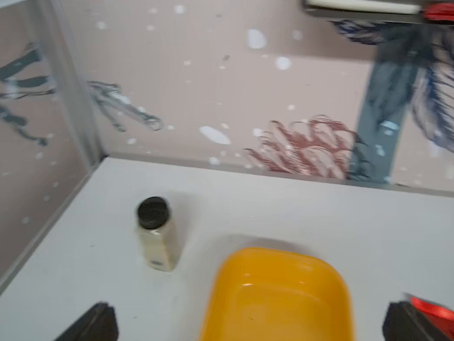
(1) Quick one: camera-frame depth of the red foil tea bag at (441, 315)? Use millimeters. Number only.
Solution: 380
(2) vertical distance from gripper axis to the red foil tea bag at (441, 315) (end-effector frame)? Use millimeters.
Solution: 266 down
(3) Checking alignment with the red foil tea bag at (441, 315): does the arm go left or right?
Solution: right
